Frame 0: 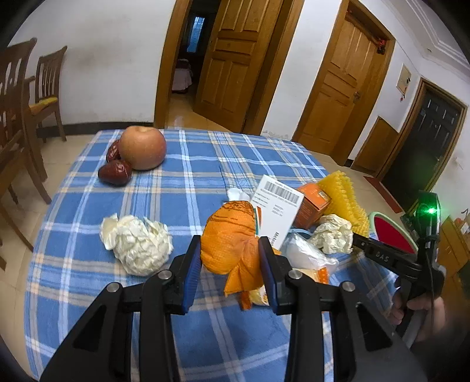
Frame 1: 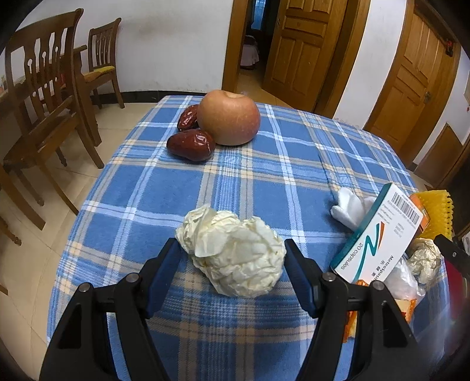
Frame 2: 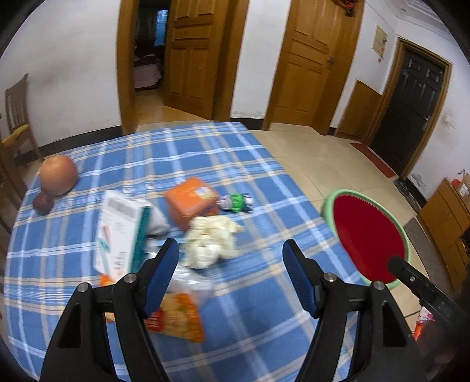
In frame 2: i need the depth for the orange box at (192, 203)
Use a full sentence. The estimated depth of the orange box at (192, 203) from the camera is 0.18 m.
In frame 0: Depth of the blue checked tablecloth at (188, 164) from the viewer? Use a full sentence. Seen from the camera, the blue checked tablecloth at (188, 164) lies at a depth of 0.29 m.
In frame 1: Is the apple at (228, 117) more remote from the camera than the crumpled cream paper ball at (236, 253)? Yes
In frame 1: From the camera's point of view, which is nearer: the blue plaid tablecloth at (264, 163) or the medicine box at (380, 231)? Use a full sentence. For the blue plaid tablecloth at (264, 163) versus the medicine box at (380, 231), closer to the camera is the medicine box.
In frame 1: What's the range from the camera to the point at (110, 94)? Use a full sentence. The z-distance from the camera to the point at (110, 94) is 1.35 m.
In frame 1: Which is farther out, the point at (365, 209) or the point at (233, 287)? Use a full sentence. Of the point at (365, 209) and the point at (233, 287), the more remote from the camera is the point at (365, 209).
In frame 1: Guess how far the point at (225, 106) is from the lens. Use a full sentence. The point at (225, 106) sits 0.18 m from the camera.
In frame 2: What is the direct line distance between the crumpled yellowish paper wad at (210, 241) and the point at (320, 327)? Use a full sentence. distance from the crumpled yellowish paper wad at (210, 241) to the point at (320, 327) is roughly 0.11 m
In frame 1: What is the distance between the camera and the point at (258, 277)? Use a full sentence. Seen from the camera, the point at (258, 277) lies at a depth of 0.09 m.
